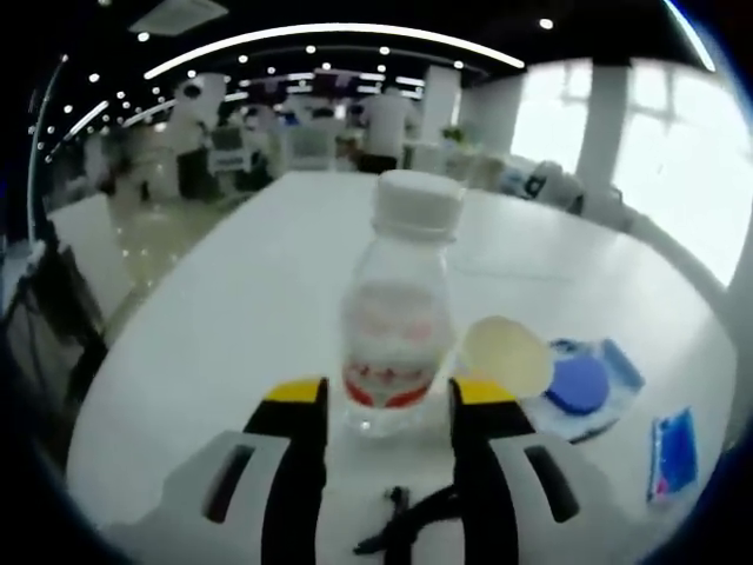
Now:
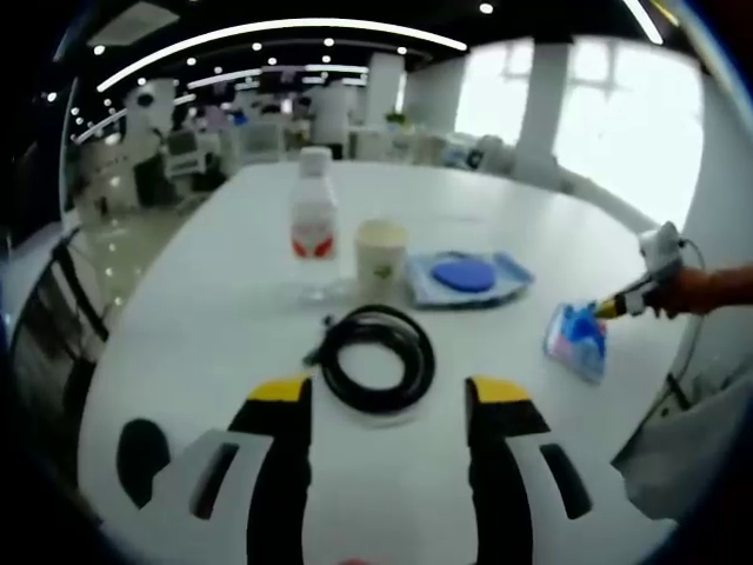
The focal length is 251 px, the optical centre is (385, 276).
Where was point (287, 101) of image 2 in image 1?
[341, 107]
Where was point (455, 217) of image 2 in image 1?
[547, 274]
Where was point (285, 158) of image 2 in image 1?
[335, 166]
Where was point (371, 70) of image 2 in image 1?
[427, 83]
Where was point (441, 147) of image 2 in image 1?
[499, 170]
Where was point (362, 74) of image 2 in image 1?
[418, 87]
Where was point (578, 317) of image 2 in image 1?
[670, 431]
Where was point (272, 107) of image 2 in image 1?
[325, 111]
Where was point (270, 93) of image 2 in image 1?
[323, 97]
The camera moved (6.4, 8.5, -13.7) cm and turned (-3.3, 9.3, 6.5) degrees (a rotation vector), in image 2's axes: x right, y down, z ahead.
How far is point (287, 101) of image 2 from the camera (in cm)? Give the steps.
Match in image 1: (341, 107)
Lens distortion: too large to triangulate
Depth: about 231.5 cm
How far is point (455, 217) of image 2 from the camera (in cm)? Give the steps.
Match in image 1: (547, 274)
Lens distortion: too large to triangulate
Depth: about 58.6 cm
